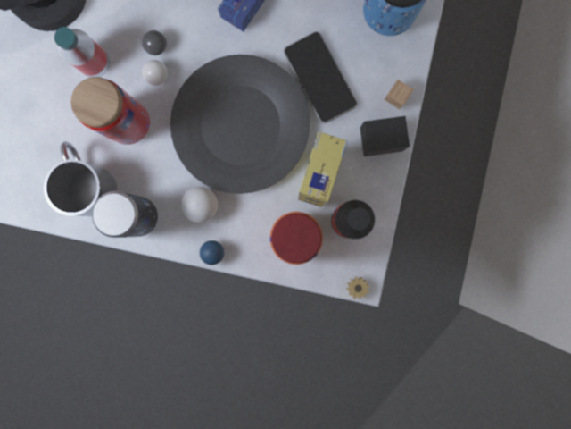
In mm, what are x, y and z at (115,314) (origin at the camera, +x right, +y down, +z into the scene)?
(-480, 281, 1533)

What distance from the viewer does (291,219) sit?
762mm

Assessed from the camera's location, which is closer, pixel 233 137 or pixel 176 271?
pixel 233 137

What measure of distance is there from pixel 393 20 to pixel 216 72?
0.940 feet

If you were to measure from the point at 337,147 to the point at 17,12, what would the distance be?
570 millimetres

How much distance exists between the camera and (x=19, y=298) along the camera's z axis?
153.8 centimetres

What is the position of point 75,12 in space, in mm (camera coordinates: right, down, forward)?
(-340, -326, 878)

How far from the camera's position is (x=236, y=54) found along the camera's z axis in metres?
0.875

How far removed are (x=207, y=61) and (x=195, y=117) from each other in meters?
0.096

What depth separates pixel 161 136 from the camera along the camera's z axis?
0.889 meters

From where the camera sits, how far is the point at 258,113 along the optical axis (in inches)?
34.78

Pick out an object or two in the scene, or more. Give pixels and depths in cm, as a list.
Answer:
- mug [76,184]: 88.5 cm
- can [124,215]: 76.3 cm
- gear [359,292]: 86.0 cm
- cube [399,94]: 85.4 cm

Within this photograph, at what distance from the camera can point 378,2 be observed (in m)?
0.787

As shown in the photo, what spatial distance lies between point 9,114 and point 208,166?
0.343 meters

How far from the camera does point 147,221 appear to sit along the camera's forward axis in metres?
0.822

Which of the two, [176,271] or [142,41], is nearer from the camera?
[142,41]

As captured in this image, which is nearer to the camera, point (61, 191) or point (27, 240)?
point (61, 191)

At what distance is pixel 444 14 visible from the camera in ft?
5.061
